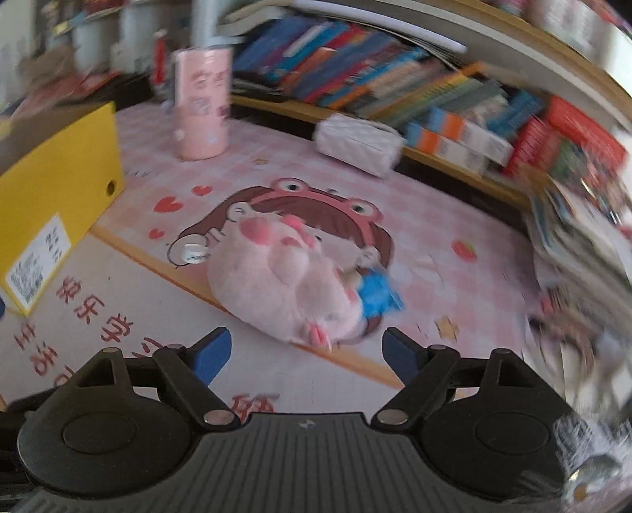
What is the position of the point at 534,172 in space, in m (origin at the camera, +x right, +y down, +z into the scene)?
(0.449, -0.175, 0.427)

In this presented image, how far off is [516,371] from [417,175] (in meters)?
0.451

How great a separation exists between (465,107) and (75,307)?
0.607 m

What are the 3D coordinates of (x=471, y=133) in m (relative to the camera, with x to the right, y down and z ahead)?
(0.269, -0.208, 0.389)

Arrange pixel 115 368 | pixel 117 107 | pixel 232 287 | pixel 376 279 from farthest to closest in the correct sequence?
pixel 117 107
pixel 376 279
pixel 232 287
pixel 115 368

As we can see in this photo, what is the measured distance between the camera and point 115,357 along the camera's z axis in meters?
0.074

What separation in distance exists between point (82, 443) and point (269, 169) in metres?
0.393

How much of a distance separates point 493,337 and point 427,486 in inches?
10.44

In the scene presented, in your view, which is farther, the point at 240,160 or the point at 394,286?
the point at 240,160

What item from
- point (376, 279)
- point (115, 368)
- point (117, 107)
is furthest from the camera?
point (117, 107)

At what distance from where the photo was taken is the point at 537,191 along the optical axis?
42.2cm

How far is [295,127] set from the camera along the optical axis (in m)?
0.516

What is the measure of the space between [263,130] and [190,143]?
0.170 metres

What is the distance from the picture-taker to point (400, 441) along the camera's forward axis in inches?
1.90

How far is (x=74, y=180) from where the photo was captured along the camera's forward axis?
222mm

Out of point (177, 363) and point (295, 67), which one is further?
point (295, 67)

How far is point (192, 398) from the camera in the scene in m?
0.062

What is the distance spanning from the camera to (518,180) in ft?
1.403

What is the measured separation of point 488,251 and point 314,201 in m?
0.243

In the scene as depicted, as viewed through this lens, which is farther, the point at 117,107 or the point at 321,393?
the point at 117,107

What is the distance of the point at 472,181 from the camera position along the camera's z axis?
1.376 feet

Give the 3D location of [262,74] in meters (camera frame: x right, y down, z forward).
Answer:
(-0.088, -0.396, 0.528)

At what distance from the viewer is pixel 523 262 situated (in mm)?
339
